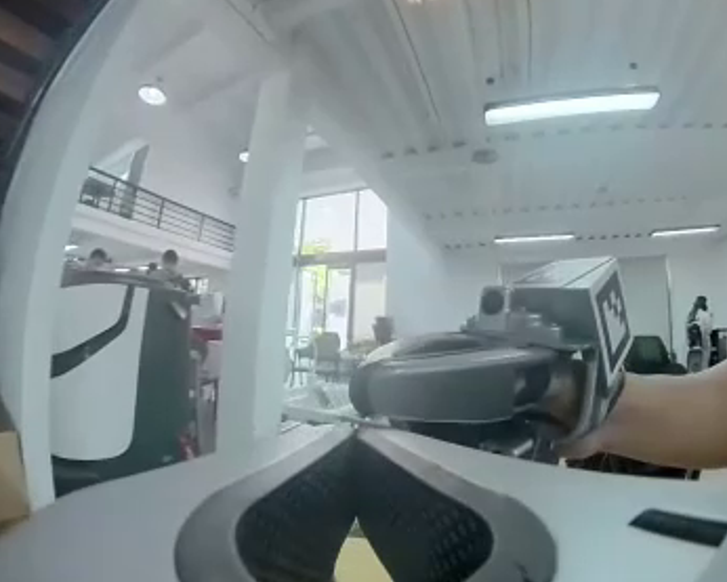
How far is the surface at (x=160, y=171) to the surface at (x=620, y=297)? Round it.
~8.0 m
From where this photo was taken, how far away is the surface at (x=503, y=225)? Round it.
~4.6 m
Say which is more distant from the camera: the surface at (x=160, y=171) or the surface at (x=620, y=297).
The surface at (x=160, y=171)
